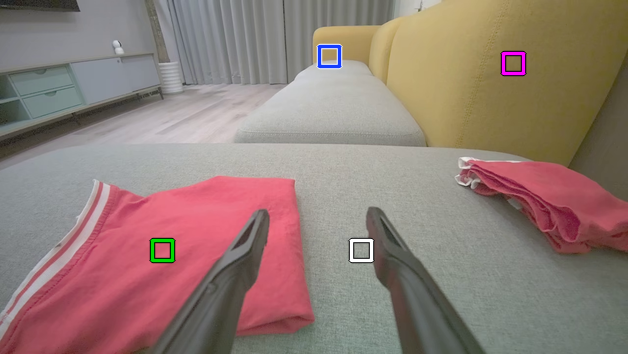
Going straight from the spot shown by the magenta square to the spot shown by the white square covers 21.0 in.
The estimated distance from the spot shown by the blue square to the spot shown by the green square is 114.1 in.
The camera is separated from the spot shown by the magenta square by 18.4 in.
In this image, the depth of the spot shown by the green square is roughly 7.2 in.
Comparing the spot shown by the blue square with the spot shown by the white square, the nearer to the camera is the spot shown by the white square.
